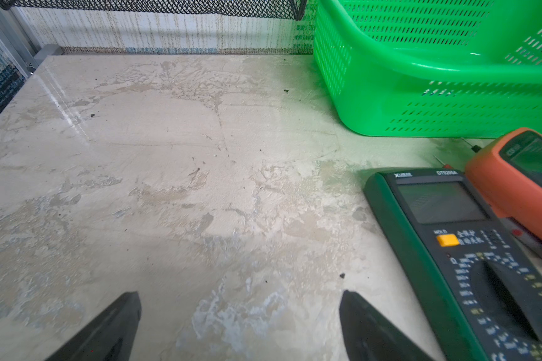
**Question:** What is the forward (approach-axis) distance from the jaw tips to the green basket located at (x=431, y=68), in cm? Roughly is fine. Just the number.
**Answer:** 11

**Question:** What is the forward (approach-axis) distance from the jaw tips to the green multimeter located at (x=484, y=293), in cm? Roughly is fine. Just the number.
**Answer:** 3

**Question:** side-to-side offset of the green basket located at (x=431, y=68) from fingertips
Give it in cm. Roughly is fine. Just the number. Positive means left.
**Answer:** -14

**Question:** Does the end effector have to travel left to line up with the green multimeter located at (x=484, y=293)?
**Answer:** no

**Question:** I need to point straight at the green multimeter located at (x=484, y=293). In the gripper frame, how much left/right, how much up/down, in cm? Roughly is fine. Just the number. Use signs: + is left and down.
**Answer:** -15, 3

